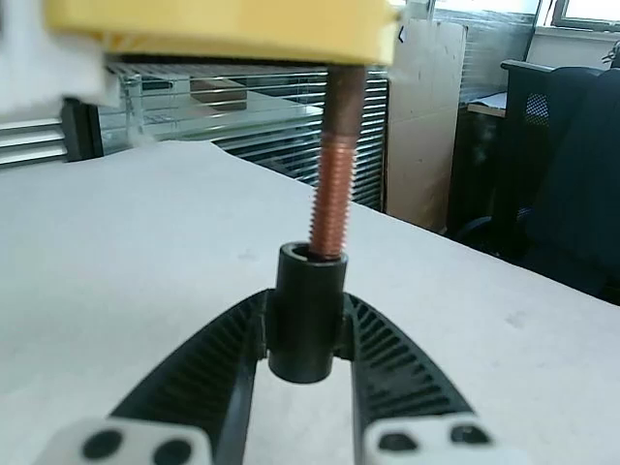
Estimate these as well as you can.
- the point at (335, 376) depth beyond the black sleeve @ (307, 311): 172 mm
- nearer the camera, the point at (518, 358) or the point at (562, 24): the point at (518, 358)
- the point at (314, 121) to the black sleeve @ (307, 311) straight line: 1003 mm
- depth margin the point at (528, 25) over the point at (314, 121): 978 mm
- the point at (553, 18) camera distance: 2176 mm
- the point at (15, 325) distance from viewpoint: 313 mm
